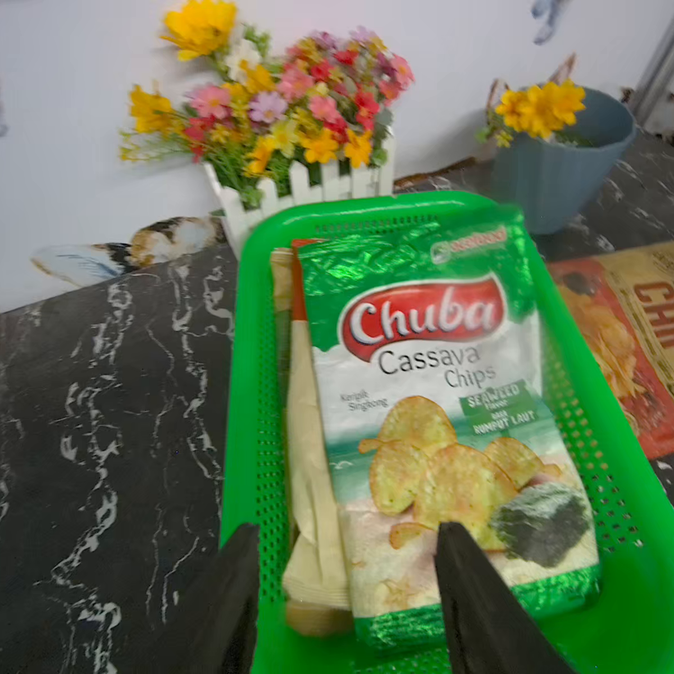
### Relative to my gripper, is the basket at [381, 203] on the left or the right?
Right.

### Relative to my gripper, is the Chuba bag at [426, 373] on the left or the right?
Right.

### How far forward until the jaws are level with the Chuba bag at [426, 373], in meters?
0.184 m.

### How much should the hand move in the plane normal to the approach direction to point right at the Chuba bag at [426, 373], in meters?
Right by 0.056 m, then down by 0.072 m.

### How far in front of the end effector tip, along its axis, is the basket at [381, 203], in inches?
13.1 in.

